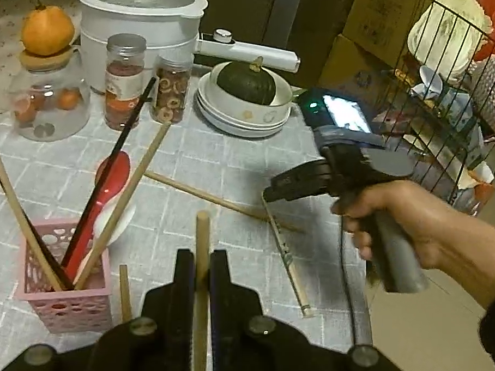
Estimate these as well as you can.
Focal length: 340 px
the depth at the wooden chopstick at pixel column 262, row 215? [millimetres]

452 mm

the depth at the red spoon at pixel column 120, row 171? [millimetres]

270 mm

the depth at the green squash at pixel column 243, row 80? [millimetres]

522 mm

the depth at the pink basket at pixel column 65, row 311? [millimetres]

255 mm

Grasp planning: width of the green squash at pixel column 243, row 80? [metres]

0.092 m

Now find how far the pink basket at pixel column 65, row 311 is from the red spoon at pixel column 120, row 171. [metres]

0.131 m

